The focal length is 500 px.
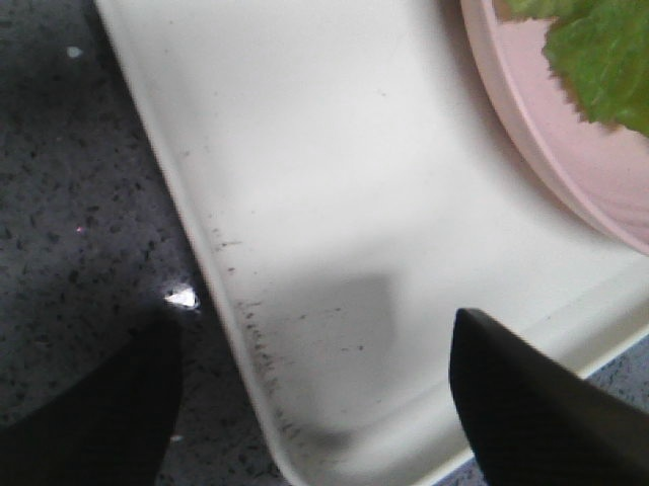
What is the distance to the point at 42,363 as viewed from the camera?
11.3cm

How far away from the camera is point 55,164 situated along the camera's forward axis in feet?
0.373

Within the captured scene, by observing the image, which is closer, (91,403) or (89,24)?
(91,403)

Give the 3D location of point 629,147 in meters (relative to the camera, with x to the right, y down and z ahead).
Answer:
(0.114, -0.026, 0.180)

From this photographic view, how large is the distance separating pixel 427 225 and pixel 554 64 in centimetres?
7.0

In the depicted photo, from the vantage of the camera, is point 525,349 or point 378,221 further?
point 378,221

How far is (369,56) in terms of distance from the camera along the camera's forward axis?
14.7cm

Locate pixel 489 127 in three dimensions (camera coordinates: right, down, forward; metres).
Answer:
(0.056, -0.029, 0.159)

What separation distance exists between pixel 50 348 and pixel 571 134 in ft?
0.549

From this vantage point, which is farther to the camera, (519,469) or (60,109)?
(60,109)

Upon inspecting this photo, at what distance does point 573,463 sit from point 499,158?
0.108 meters

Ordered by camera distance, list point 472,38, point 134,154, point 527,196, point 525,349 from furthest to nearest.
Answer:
point 527,196, point 472,38, point 134,154, point 525,349

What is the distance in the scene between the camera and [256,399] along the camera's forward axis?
128mm

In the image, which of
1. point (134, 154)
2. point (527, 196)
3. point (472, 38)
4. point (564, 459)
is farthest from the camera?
point (527, 196)

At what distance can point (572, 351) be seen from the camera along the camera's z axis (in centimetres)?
16.8

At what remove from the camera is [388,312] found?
0.484 ft

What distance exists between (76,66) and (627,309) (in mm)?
191

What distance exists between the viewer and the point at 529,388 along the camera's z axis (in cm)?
8.4

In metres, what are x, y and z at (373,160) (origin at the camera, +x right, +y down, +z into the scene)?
(0.018, -0.017, 0.146)

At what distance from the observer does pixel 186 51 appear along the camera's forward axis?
0.419 ft

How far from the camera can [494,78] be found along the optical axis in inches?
5.39

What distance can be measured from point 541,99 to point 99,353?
0.151 metres
